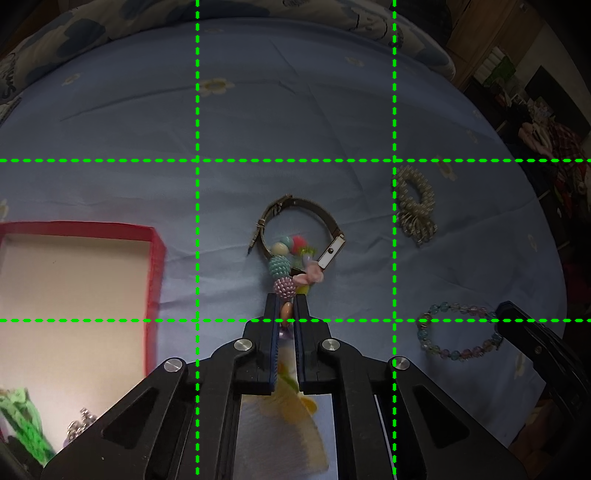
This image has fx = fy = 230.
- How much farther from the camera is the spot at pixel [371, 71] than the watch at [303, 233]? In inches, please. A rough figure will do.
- 8 in
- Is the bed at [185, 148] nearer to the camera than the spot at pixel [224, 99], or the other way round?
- the bed at [185, 148]
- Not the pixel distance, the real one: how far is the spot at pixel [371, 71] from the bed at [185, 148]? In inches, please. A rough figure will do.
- 17 in
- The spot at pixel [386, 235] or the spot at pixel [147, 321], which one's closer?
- the spot at pixel [147, 321]
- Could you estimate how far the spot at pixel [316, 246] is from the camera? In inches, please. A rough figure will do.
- 6 in
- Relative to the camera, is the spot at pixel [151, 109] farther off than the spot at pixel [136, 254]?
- yes
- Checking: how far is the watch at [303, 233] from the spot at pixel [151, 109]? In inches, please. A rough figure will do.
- 8 in
